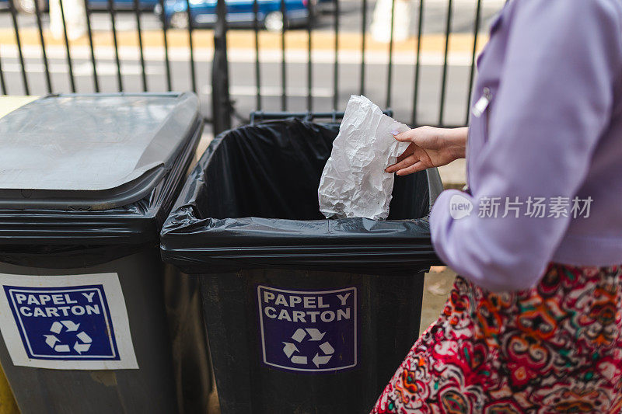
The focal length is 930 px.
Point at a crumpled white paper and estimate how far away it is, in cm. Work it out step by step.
Pixel: (361, 163)
Opposite edges: (348, 216), (375, 104)
Size in pixels = sqrt((375 - 348)^2 + (216 - 104)^2) = 115 px
True size ≈ 24.8 cm
Distance = focal length * true size / size in pixels = 930 * 24.8 / 115 = 200.6 cm
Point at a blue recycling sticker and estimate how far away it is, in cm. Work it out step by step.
Pixel: (309, 328)
Opposite edges: (259, 320), (357, 337)
Size in pixels = sqrt((357 - 259)^2 + (337 - 320)^2) = 99 px
True size ≈ 20.1 cm
Distance = focal length * true size / size in pixels = 930 * 20.1 / 99 = 188.8 cm
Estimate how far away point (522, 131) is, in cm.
128.0
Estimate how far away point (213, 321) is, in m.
1.931
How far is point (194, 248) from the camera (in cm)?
180.0
